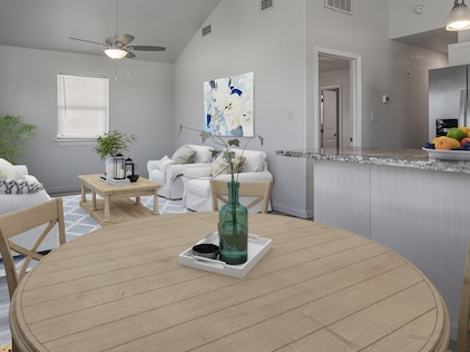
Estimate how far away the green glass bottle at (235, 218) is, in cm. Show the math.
Edges: (233, 180), (233, 265)
Actual span ≈ 25.4 cm
Span in pixels = 265 − 180 = 85 px
Focal length ≈ 360 px
Depth = focal length × actual span ÷ span in pixels = 360 × 25.4 ÷ 85 = 107.6 cm
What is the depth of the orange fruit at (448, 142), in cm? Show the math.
Edges: (432, 142), (460, 144)
Actual span ≈ 14.0 cm
Span in pixels = √((460 − 432)² + (144 − 142)²) = 28 px
Depth = focal length × actual span ÷ span in pixels = 360 × 14.0 ÷ 28 = 180.0 cm
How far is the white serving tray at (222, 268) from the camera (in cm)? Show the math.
Edges: (178, 263), (271, 240)
Actual span ≈ 28.7 cm
Span in pixels = √((271 − 178)² + (263 − 240)²) = 96 px
Depth = focal length × actual span ÷ span in pixels = 360 × 28.7 ÷ 96 = 107.6 cm
